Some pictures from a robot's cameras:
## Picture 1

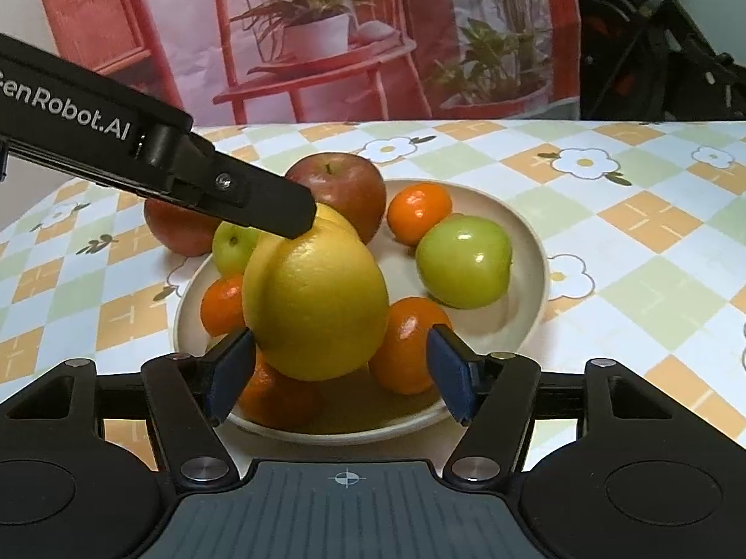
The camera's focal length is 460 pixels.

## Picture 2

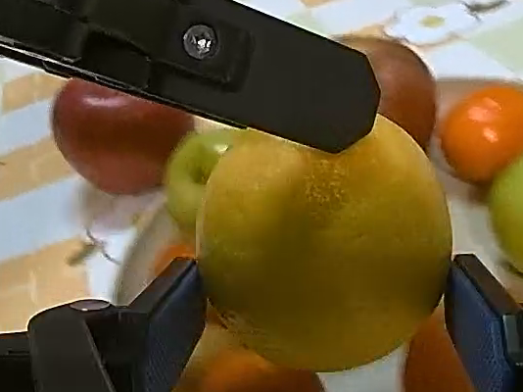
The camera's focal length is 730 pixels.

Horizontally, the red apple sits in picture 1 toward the left.
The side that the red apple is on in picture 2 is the left.
